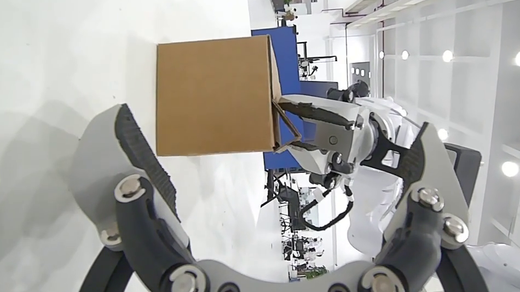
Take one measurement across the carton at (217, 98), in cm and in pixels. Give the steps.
True span ≈ 8.1 cm
Edge pixels: (214, 40), (220, 153)
Apparent span = √((220 − 214)² + (153 − 40)²) = 113 px
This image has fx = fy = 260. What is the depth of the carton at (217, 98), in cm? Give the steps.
Distance from the camera = focal length × true span ÷ apparent span = 260 × 8.1 ÷ 113 = 18.6 cm
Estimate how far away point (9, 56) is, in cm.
8.2
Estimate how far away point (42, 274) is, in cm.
8.7
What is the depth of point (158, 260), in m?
0.062
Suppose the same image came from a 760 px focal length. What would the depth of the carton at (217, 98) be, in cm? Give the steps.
Distance from the camera = focal length × true span ÷ apparent span = 760 × 8.1 ÷ 113 = 54.5 cm
